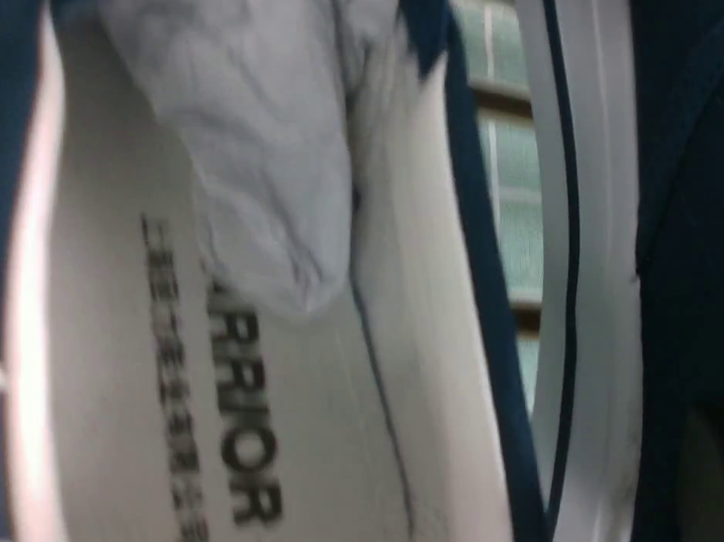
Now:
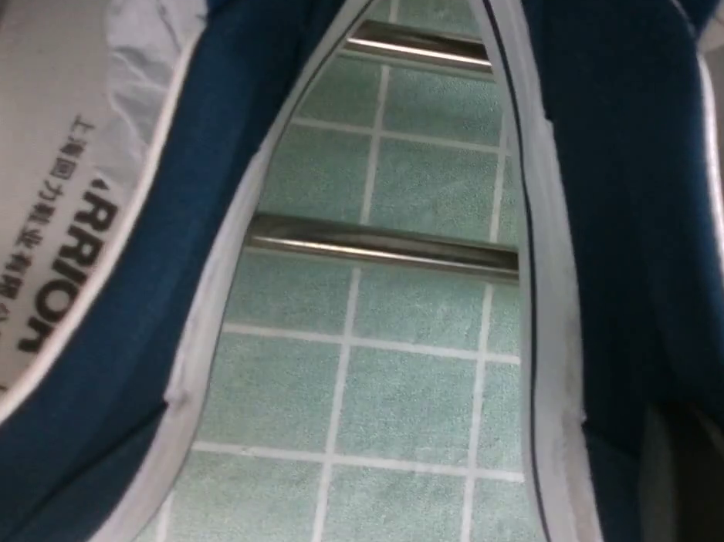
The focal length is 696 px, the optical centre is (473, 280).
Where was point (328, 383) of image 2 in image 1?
hidden
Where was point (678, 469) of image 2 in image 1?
on the gripper
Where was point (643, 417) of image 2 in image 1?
on the gripper
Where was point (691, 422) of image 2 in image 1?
on the gripper
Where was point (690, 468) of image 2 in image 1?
on the gripper
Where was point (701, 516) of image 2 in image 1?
on the gripper
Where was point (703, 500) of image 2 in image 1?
on the gripper
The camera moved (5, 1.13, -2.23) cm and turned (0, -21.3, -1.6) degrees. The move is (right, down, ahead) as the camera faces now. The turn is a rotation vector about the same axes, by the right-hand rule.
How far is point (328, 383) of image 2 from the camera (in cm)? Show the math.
In image 1: hidden, so can't triangulate
Depth ≈ 23.9 cm
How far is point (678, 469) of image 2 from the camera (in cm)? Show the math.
In image 1: it moves with the camera, so can't triangulate
Depth ≈ 9.4 cm
